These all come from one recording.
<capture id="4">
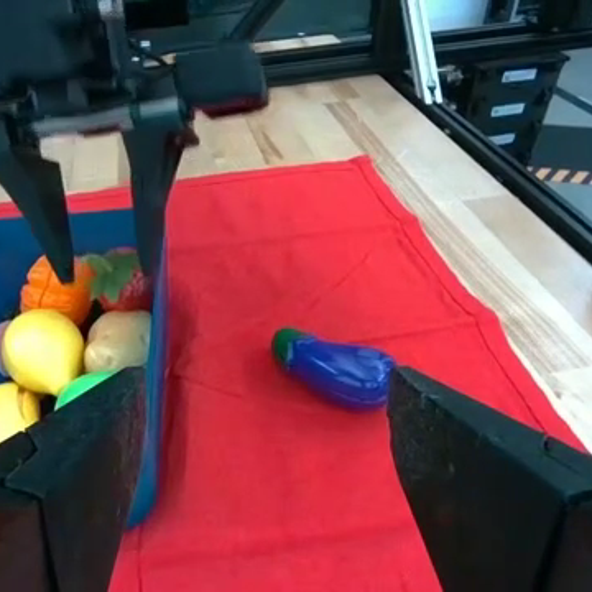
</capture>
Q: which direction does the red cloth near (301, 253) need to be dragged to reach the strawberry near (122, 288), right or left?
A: left
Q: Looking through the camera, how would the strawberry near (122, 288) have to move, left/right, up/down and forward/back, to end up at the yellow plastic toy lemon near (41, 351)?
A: left 4.0 centimetres, down 3.3 centimetres, back 1.2 centimetres
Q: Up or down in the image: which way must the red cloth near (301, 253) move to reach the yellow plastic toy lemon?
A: down
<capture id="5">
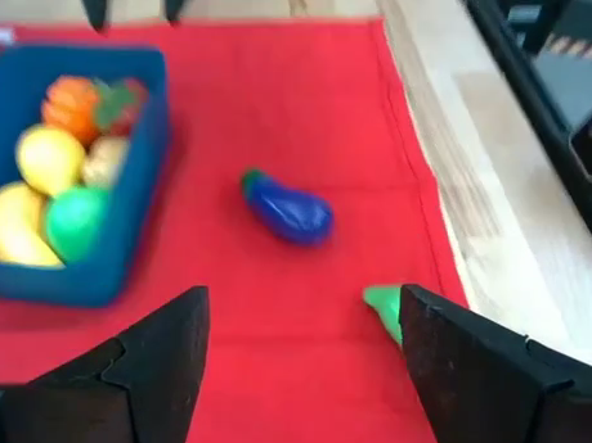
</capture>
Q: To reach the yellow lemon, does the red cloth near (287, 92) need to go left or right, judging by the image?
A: left
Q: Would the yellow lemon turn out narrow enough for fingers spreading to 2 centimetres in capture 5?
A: nope
